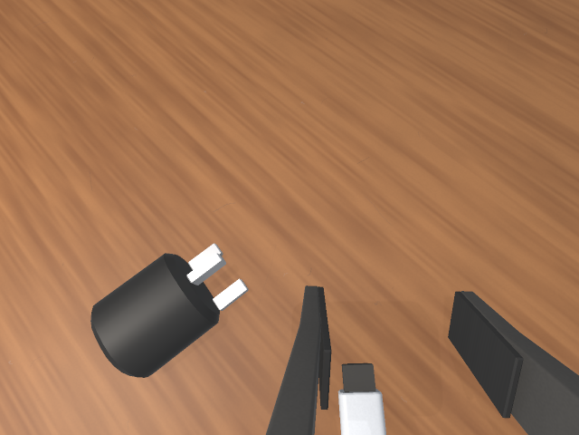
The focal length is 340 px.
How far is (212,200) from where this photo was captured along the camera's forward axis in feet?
0.613

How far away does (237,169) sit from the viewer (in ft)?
0.630

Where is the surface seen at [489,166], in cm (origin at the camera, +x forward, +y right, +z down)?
(18.0, 10.5, -2.7)

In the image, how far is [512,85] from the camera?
0.640ft

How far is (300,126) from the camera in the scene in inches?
7.79

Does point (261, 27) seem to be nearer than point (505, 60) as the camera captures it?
No

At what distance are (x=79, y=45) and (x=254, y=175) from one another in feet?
0.532

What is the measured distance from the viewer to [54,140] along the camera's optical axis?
0.210 meters

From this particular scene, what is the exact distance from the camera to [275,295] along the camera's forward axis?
16.7 cm

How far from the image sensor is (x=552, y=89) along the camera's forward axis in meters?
0.192

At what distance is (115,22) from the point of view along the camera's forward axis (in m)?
0.239

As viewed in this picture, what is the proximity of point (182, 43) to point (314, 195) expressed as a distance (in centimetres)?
14.1

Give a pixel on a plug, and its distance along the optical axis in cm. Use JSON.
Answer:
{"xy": [360, 401], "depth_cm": 13.7}

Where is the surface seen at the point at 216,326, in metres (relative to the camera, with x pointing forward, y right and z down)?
(0.164, -0.035, 0.052)

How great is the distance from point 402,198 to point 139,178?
0.476 ft

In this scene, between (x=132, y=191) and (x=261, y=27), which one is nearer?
(x=132, y=191)

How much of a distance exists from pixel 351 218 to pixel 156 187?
109 millimetres

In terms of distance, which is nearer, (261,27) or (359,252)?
(359,252)
